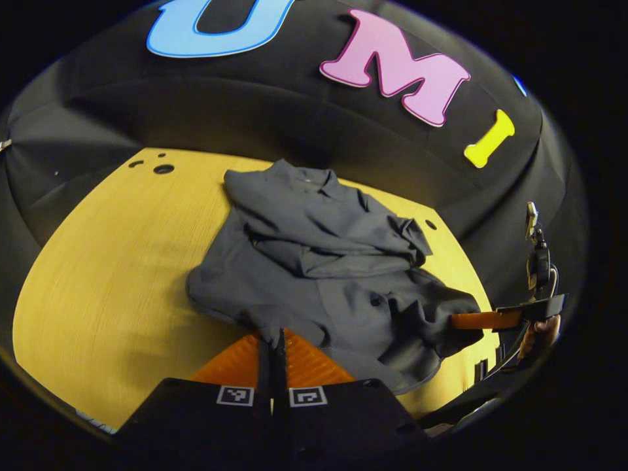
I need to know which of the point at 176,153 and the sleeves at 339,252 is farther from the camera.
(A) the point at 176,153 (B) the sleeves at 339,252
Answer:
(A)
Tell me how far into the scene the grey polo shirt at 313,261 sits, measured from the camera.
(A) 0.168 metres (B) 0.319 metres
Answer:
(B)
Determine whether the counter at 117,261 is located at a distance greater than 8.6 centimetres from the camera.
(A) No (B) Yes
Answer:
(B)
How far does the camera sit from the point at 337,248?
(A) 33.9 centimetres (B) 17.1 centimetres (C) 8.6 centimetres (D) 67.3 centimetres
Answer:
(A)
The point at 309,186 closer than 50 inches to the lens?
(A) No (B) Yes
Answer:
(B)
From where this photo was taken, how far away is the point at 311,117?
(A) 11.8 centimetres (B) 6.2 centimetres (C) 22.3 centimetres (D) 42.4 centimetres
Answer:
(D)
